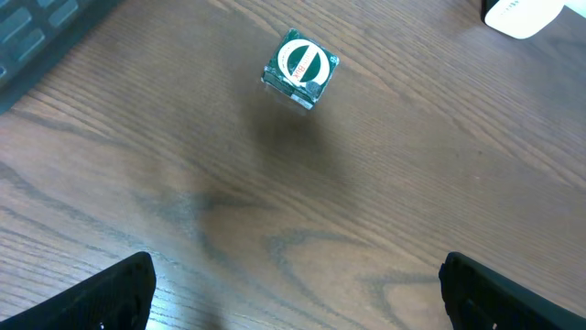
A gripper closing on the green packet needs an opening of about 6 cm.
